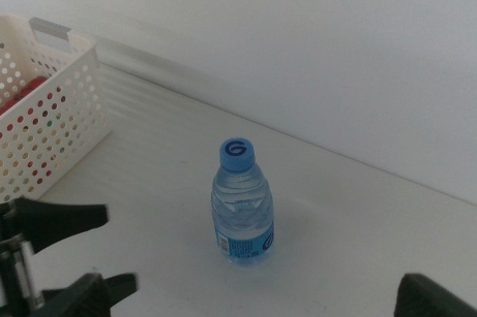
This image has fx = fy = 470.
How wide should I open the fingers to get around the bottle near (241, 196)?
About 5.8 cm across.
In this picture, how far from the camera is the bottle near (241, 196)?
Roughly 43.7 cm from the viewpoint.
